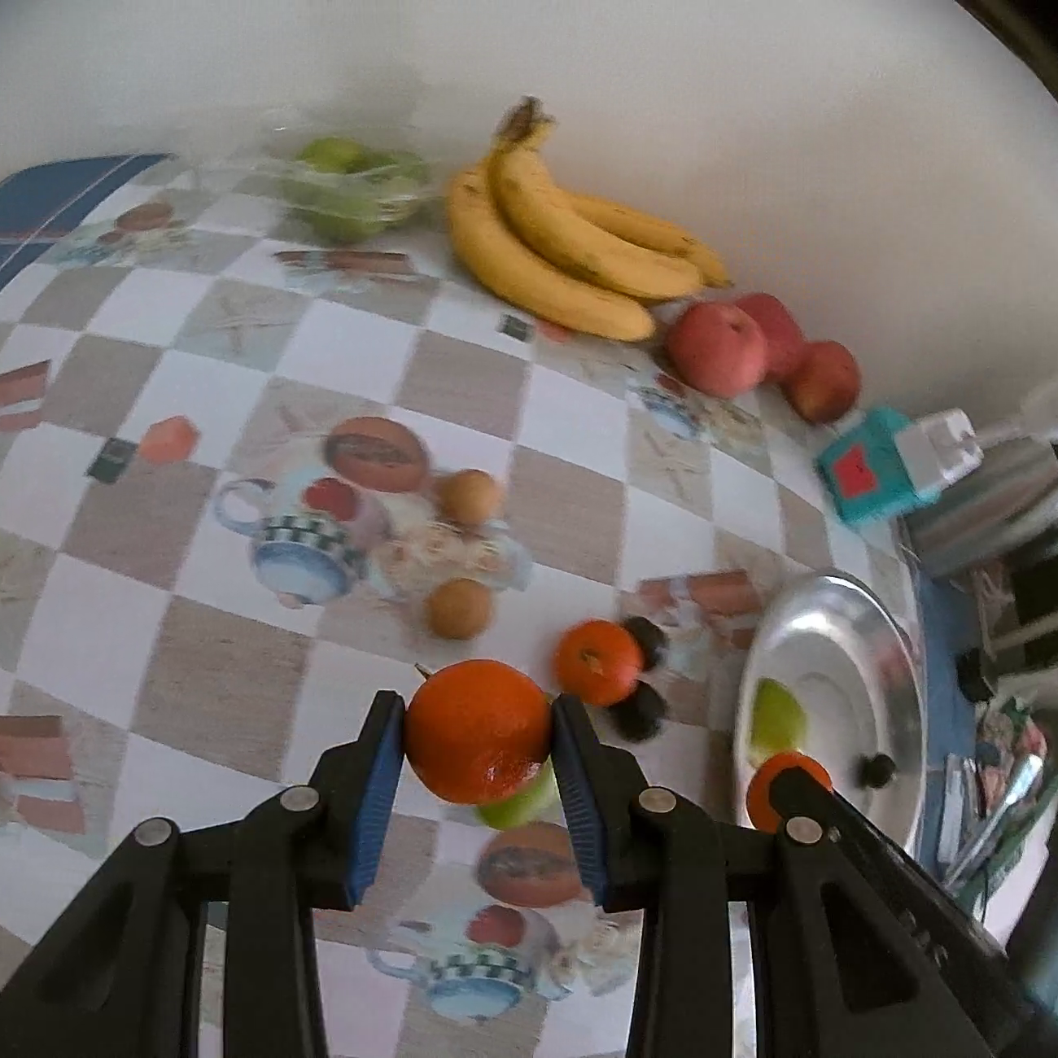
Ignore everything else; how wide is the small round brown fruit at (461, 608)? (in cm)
2.6 cm
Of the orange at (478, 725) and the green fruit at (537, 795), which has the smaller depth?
The orange
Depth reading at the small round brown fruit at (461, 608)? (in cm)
19.4 cm
